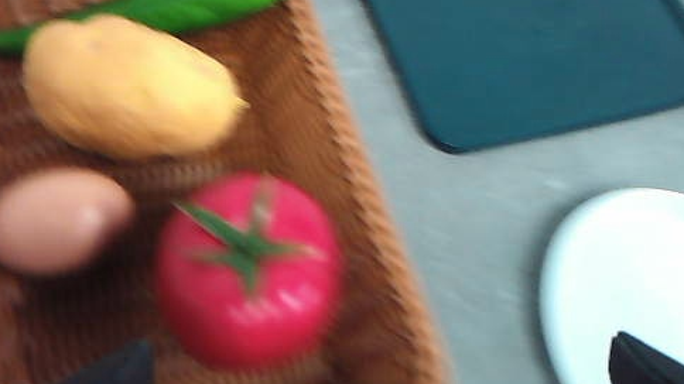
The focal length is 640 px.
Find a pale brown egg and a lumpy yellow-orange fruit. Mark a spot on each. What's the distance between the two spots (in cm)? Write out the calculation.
Pale brown egg: pixel (55, 220), depth: about 27.2 cm
Lumpy yellow-orange fruit: pixel (130, 91), depth: about 28.6 cm
Difference across the image: about 6.3 cm
Depth difference = 28.6 - 27.2 = 1.4 cm
Distance = sqrt(difference across the image^2 + depth difference^2) = sqrt(6.3^2 + 1.4^2) = 6.5 cm
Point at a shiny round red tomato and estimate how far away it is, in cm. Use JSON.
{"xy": [249, 270], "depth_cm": 25.0}
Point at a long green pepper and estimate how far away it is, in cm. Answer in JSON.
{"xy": [163, 6], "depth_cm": 33.1}
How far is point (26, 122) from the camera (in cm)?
32.5
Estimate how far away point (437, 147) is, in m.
0.400
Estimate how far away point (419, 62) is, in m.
0.420
